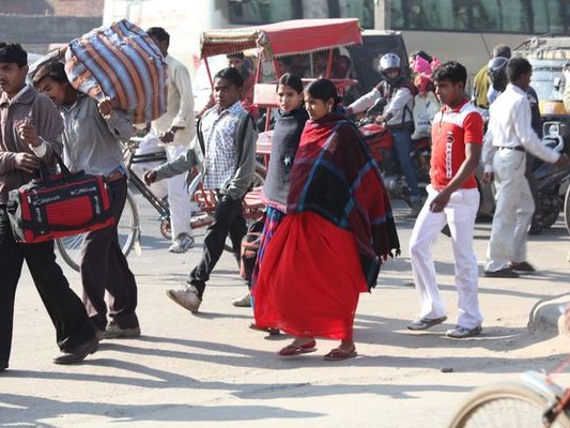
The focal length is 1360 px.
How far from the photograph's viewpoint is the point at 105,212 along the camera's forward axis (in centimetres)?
760

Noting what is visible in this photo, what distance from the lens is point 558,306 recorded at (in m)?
8.32

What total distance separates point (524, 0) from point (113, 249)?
19404 mm

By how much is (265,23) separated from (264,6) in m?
0.29

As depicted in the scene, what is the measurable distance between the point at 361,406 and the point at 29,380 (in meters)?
1.95

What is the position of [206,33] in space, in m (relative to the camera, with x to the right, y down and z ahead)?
(-0.82, -1.90, 14.29)

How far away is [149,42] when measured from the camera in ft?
27.9

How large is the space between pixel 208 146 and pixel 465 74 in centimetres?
186

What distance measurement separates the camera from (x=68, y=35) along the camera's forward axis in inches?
1679

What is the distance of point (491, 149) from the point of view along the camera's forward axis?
11.1m

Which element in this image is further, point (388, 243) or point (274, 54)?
point (274, 54)

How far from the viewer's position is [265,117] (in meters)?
16.3

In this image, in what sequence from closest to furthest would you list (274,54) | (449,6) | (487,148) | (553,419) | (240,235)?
(553,419), (240,235), (487,148), (274,54), (449,6)

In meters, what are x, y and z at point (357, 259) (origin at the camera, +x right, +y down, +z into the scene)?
(0.42, 0.26, 7.85)

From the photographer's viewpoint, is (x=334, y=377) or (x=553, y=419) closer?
(x=553, y=419)

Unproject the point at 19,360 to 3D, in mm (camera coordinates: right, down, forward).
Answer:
(-1542, 849, 7888)

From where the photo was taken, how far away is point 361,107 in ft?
48.7

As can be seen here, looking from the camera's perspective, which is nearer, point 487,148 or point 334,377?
point 334,377

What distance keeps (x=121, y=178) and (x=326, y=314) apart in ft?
5.02

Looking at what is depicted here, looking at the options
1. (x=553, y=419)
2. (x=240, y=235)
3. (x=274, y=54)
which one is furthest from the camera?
(x=274, y=54)

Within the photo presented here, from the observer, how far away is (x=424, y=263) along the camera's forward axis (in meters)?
8.46

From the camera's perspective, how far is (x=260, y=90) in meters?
14.0

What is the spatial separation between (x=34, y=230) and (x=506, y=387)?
3602 mm
